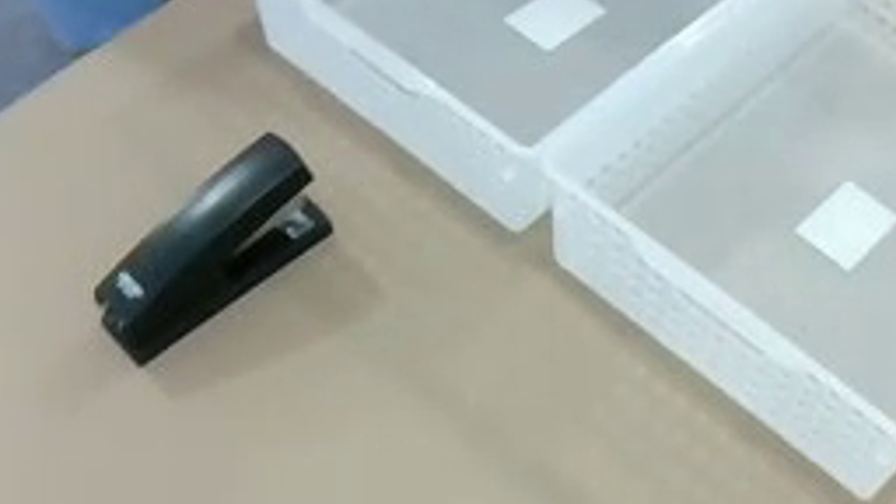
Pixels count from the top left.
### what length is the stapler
It's 11.6 centimeters long.

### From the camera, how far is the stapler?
Around 56.2 centimeters.

